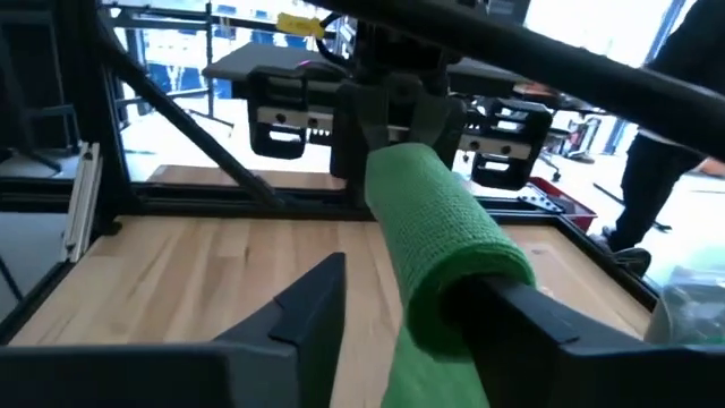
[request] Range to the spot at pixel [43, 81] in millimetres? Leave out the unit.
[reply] 1986
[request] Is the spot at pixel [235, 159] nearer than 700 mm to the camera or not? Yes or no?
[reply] yes
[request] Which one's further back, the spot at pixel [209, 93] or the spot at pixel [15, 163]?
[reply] spot at pixel [209, 93]
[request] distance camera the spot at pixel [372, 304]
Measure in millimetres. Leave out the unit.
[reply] 428
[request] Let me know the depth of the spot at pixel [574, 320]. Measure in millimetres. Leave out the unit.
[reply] 67
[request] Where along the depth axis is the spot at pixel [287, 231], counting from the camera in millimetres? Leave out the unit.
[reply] 539
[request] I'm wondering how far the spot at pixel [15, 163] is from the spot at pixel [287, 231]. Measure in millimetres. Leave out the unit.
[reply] 2301
